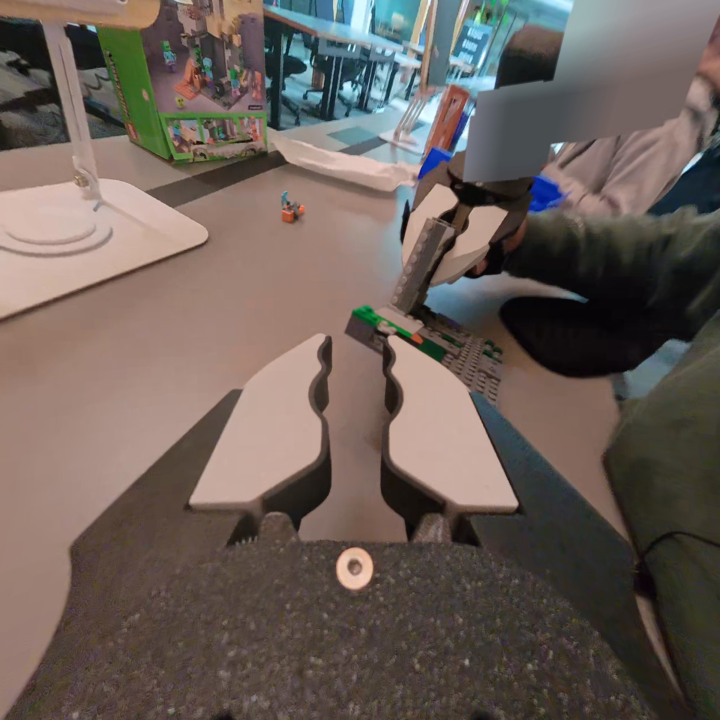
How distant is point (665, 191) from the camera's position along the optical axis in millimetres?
750

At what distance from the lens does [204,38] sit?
0.391 meters

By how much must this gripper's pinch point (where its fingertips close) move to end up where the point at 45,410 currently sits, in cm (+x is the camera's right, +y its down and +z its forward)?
(-19.1, 4.0, 4.2)

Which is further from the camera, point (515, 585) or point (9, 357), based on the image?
point (9, 357)

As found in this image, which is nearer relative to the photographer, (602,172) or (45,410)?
(45,410)

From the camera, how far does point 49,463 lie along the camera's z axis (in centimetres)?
16.9

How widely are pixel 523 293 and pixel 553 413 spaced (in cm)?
22.6

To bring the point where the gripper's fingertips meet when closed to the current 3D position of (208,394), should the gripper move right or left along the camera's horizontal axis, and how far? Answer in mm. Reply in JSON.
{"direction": "left", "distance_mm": 109}

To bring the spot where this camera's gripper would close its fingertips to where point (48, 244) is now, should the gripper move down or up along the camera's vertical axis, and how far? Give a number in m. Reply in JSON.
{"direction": "up", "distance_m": 0.092}

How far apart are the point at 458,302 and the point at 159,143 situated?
0.464 m

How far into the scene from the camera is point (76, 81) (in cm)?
25.8

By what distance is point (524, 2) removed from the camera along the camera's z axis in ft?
13.396

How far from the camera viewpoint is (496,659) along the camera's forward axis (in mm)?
40

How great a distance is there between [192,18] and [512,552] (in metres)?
0.601

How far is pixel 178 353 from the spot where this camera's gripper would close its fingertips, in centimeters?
16.8

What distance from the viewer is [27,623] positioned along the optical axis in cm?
13.0

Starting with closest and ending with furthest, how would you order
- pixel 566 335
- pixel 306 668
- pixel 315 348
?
1. pixel 306 668
2. pixel 315 348
3. pixel 566 335

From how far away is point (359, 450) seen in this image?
22.2 centimetres

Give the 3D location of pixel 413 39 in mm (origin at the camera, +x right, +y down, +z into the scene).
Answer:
(859, -5122, 4823)

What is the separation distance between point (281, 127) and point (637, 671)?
389.7 cm

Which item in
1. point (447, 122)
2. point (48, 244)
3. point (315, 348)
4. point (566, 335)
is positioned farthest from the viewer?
point (447, 122)

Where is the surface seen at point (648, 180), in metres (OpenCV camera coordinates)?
(0.678, -0.421, 0.710)

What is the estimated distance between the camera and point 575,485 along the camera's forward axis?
0.252 meters

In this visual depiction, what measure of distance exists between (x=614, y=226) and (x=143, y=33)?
1.913 ft

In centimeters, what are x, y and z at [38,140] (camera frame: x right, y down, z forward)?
(-176.8, -120.7, 166.3)

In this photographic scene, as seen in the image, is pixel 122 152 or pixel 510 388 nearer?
pixel 510 388

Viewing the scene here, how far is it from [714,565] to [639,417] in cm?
11.2
